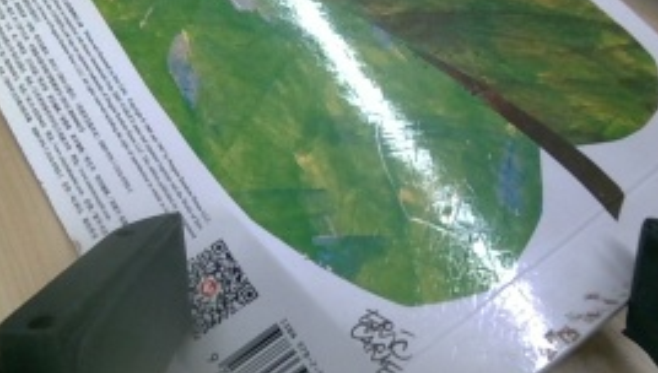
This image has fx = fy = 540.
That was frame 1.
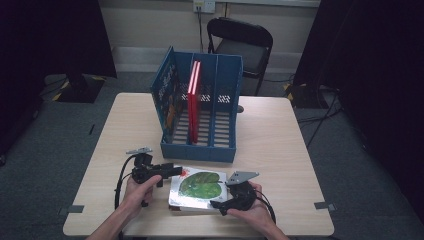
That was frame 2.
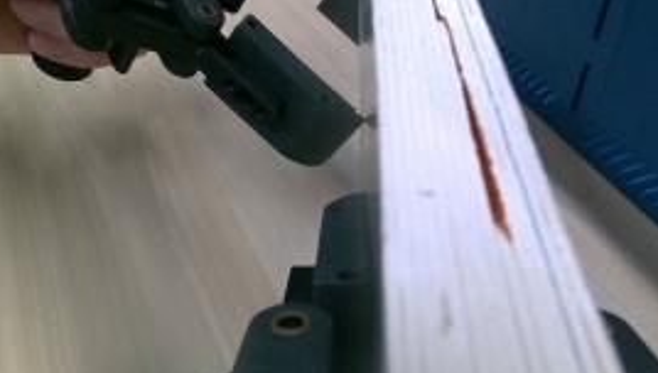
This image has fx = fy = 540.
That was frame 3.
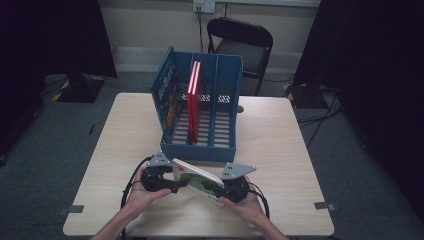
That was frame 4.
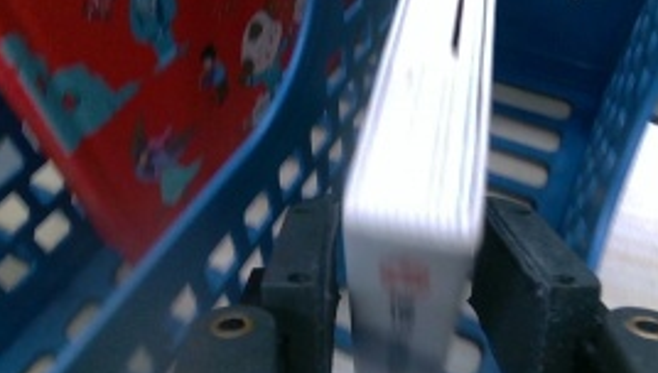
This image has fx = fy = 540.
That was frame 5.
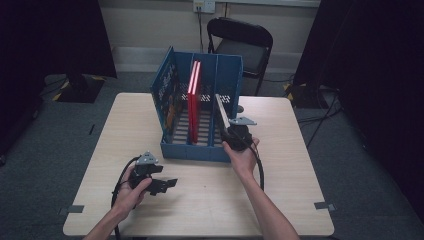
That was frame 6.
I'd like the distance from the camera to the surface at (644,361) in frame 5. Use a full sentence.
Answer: From where the picture was taken, the surface at (644,361) in frame 5 is about 2.3 inches away.
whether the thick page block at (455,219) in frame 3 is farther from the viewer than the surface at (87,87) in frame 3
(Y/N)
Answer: N
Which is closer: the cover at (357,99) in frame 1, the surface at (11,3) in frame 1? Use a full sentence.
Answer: Depth-wise, of the cover at (357,99) in frame 1 and the surface at (11,3) in frame 1, the nearer is the cover at (357,99) in frame 1.
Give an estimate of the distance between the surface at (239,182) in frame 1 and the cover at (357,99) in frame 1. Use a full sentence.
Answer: The 3D distance between the surface at (239,182) in frame 1 and the cover at (357,99) in frame 1 comes to 1.2 inches.
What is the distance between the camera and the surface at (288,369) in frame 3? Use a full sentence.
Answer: The camera sees the surface at (288,369) in frame 3 at a depth of 2.4 inches.
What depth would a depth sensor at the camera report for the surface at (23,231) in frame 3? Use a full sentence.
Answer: The camera depth at the surface at (23,231) in frame 3 is 9.1 inches.
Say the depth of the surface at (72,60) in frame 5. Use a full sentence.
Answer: From the lens, the surface at (72,60) in frame 5 is about 5.8 inches away.
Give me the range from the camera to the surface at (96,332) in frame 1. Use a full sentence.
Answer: The surface at (96,332) in frame 1 has a depth from the camera of 2.6 inches.
